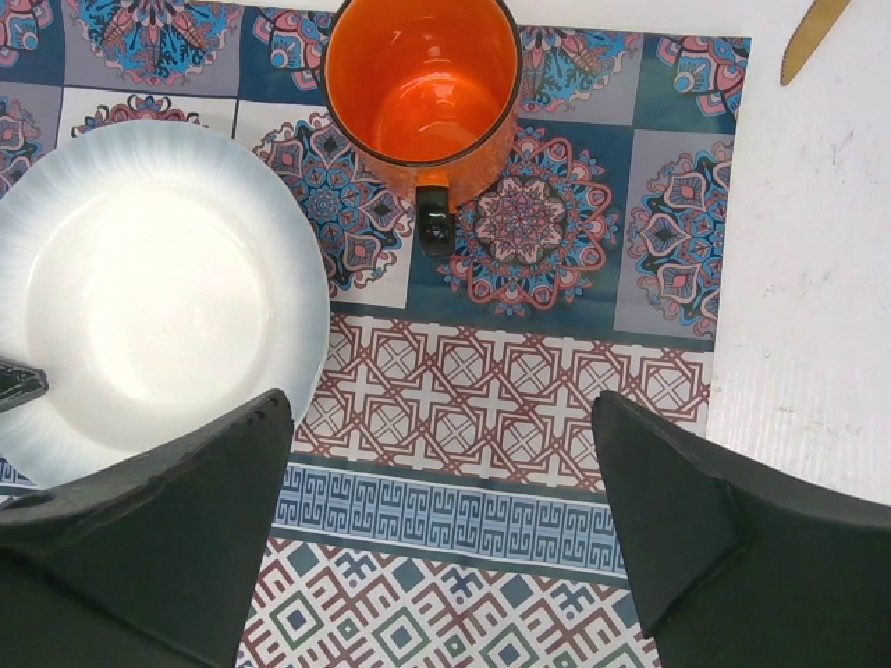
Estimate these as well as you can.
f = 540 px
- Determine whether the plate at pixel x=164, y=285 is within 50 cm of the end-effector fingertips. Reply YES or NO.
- YES.
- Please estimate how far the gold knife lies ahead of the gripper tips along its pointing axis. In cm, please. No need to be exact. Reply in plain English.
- Still 24 cm.
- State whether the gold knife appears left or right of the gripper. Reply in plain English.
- Right!
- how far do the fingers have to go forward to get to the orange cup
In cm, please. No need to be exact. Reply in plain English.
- Looks like 22 cm.
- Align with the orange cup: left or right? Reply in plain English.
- Confirmed: left.
